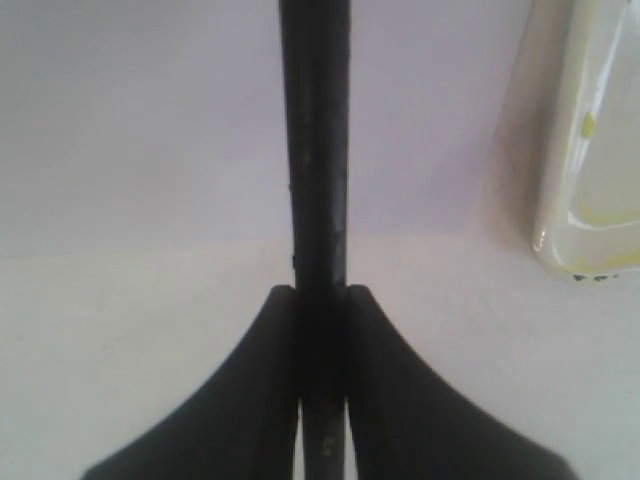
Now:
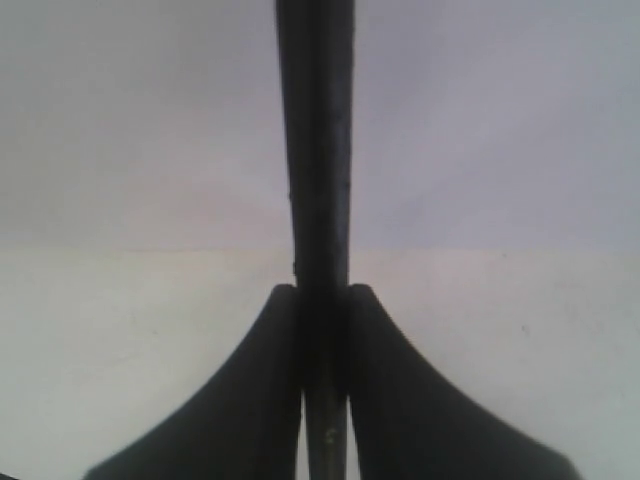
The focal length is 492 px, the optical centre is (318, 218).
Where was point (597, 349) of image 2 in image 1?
[457, 313]
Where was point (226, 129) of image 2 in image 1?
[35, 122]
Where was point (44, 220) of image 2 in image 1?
out of view
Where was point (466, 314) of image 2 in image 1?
hidden
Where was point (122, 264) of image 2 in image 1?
out of view
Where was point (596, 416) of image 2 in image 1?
[482, 382]
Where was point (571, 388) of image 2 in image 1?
[447, 354]
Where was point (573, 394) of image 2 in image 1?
[451, 360]
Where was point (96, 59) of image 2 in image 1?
out of view
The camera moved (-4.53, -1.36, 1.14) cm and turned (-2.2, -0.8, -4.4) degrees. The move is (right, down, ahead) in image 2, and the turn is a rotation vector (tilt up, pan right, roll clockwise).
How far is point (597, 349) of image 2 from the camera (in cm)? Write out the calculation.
Match in image 1: (457, 313)
Lens distortion: small
With the camera's turn undone = (457, 313) rotated by (2.2, 0.8, 4.4) degrees = (456, 304)
Shift in x = 456 − 597 = -141 px
Pixels from centre = 456 − 318 = 138 px
Depth = (focal length × move right − pixels from centre × move ahead) / shift = (492 × (-4.53) − 138 × 1.14) / (-141) = (-2228.76 − 157.32) / (-141) = -2386.08 / (-141) = 16.9 cm
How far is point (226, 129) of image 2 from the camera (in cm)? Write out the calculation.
Match in image 1: (35, 122)
Lens distortion: small
With the camera's turn undone = (35, 122) rotated by (2.2, 0.8, 4.4) degrees = (50, 82)
Shift in x = 50 − 226 = -176 px
Pixels from centre = 50 − 318 = -268 px
Depth = (focal length × move right − pixels from centre × move ahead) / shift = (492 × (-4.53) − (-268) × 1.14) / (-176) = (-2228.76 − (-305.52)) / (-176) = -1923.24 / (-176) = 10.9 cm
